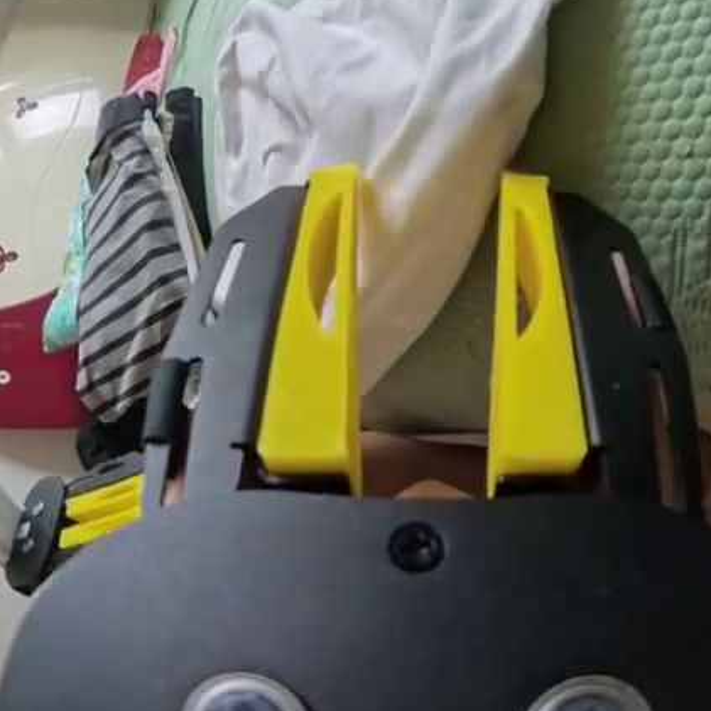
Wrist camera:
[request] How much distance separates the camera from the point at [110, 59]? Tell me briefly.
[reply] About 151 centimeters from the camera.
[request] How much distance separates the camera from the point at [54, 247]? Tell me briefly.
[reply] About 148 centimeters from the camera.
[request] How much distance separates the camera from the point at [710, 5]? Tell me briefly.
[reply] About 10 centimeters from the camera.
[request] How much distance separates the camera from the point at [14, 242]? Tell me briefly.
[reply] About 143 centimeters from the camera.
